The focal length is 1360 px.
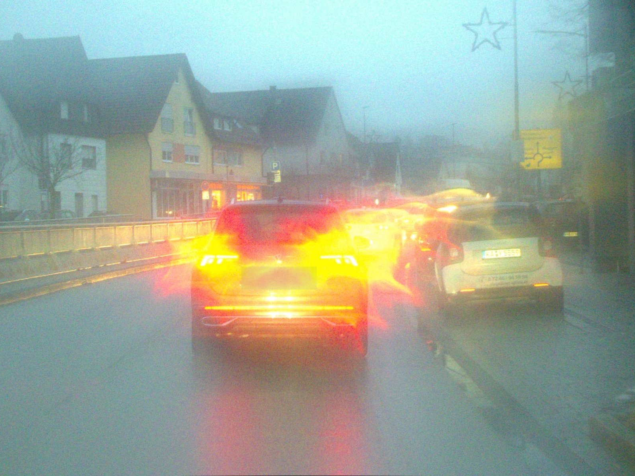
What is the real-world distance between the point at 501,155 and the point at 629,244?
22748mm

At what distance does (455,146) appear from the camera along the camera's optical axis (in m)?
50.0

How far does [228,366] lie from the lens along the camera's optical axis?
508 inches

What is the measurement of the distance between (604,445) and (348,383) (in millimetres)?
4428

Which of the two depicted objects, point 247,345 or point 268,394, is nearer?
point 268,394

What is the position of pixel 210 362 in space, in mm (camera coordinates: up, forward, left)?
(-1180, 12959, 1025)

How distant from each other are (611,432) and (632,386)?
3113 mm

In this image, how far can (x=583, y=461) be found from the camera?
8.21 m

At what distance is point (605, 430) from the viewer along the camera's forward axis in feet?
28.3

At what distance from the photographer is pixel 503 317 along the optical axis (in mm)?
18371

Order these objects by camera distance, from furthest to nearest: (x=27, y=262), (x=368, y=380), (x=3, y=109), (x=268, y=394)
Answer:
(x=3, y=109) > (x=27, y=262) > (x=368, y=380) > (x=268, y=394)

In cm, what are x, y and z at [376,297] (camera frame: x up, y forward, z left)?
(-56, 1301, -56)

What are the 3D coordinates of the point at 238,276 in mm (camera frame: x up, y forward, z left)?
(-361, 12952, 755)

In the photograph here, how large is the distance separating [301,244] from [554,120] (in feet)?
124

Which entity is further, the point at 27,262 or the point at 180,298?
the point at 27,262

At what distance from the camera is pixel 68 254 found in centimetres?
2875

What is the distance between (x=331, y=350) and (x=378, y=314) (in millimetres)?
566

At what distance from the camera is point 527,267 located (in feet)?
60.2

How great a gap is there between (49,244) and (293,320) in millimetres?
15886

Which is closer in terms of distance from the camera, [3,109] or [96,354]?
[96,354]

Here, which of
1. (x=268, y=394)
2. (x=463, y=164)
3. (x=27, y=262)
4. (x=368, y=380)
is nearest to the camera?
(x=268, y=394)

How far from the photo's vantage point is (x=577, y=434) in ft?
30.3

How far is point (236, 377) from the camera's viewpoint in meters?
12.8
